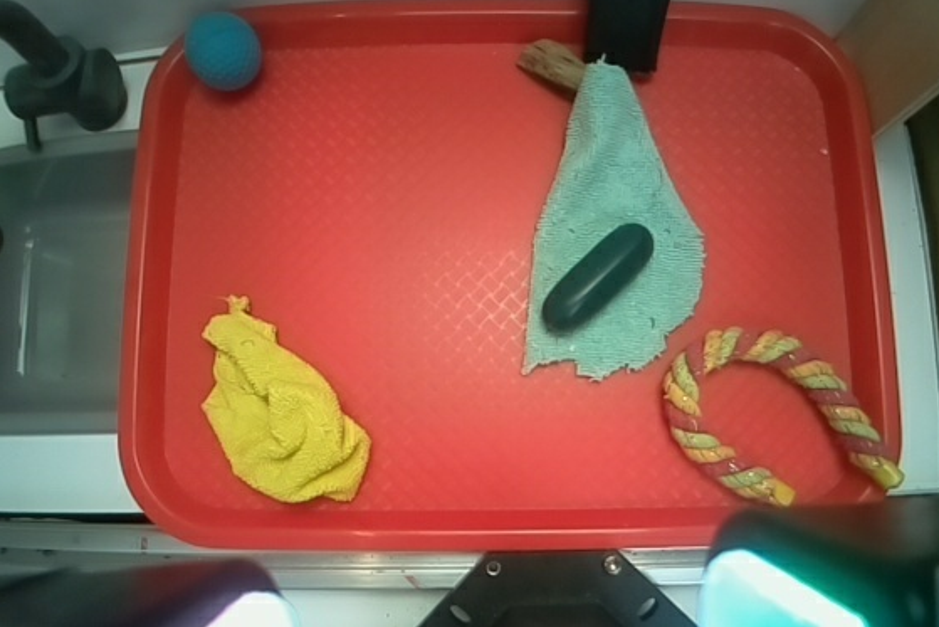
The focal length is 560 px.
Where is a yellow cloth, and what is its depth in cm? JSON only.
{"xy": [279, 414], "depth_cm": 25.4}
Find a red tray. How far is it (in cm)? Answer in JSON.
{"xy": [419, 172], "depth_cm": 30.3}
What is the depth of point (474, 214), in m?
0.301
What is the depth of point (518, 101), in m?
0.309
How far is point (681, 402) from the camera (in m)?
0.287
